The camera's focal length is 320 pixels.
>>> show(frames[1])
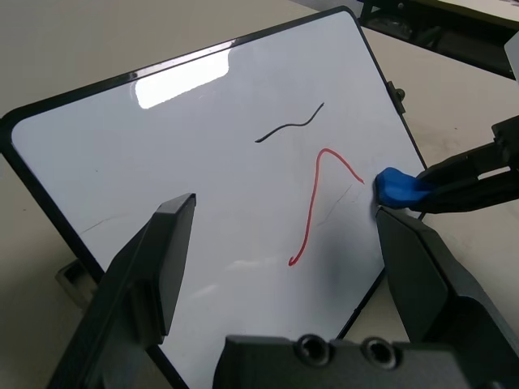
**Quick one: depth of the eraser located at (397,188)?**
about 253 mm

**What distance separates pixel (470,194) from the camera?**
about 231 mm

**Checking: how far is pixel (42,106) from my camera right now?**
about 123 mm

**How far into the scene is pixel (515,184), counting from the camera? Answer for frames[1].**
about 215 mm

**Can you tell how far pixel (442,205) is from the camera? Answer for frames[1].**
about 244 mm

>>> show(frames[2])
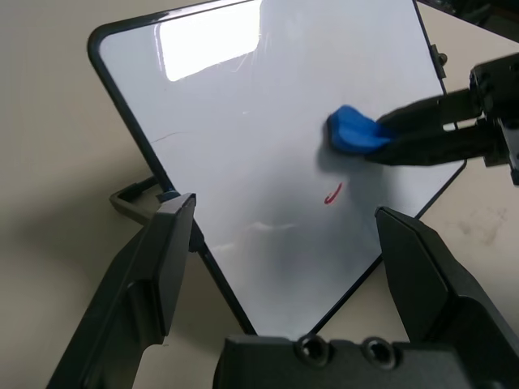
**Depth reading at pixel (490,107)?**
about 183 mm

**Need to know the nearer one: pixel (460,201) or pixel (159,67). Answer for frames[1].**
pixel (159,67)

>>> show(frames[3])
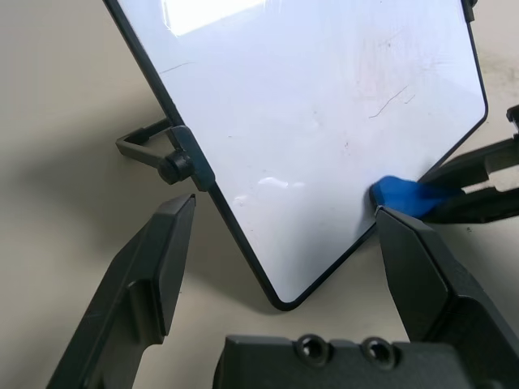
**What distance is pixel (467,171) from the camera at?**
about 213 mm

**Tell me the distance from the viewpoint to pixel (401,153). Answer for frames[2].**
about 206 mm

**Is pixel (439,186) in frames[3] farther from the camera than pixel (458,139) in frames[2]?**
yes

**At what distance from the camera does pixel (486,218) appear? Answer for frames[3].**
about 198 mm

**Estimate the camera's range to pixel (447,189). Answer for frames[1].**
about 241 mm

